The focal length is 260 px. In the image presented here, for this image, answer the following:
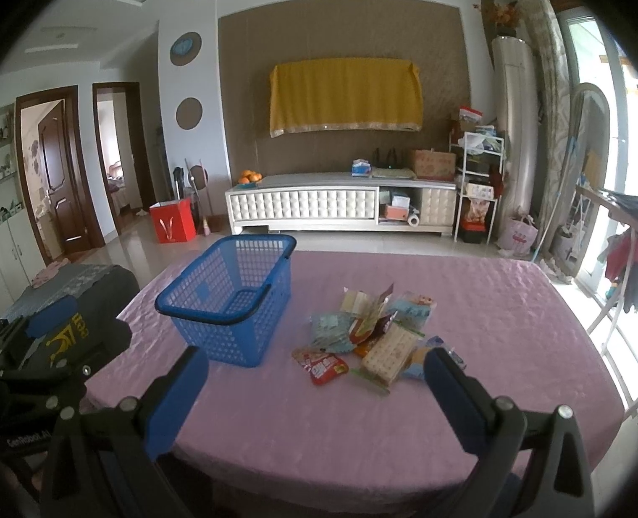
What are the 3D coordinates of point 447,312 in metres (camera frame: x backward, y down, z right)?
(-0.475, 0.107, 0.265)

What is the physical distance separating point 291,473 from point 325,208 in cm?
173.2

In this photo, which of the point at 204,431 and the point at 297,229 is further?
the point at 297,229

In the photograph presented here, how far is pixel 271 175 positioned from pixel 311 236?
69.7 centimetres

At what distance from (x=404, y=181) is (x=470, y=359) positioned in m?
1.51

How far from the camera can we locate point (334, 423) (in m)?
0.29

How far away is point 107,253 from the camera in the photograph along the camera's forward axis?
2.07m

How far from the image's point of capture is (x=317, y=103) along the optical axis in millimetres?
1702

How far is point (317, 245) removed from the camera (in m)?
1.78

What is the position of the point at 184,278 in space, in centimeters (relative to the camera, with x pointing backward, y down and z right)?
(-41.2, 3.3, -24.0)

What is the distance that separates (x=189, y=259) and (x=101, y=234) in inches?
103.32

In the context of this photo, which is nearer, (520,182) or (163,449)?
(163,449)

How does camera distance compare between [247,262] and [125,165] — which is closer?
[247,262]

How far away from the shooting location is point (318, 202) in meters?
1.82

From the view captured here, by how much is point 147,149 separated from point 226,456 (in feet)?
12.72

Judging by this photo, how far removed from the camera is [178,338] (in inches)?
17.36

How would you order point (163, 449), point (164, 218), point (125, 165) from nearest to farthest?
point (163, 449), point (164, 218), point (125, 165)

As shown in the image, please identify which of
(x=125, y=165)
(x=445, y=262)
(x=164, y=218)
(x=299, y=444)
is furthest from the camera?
(x=125, y=165)

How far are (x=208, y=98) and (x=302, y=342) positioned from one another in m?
2.28

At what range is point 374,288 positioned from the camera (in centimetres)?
56.7

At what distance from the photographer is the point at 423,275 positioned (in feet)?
1.97

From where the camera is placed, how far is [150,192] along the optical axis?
3125mm

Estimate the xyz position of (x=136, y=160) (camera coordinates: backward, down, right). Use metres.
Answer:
(-2.844, -1.482, -2.632)
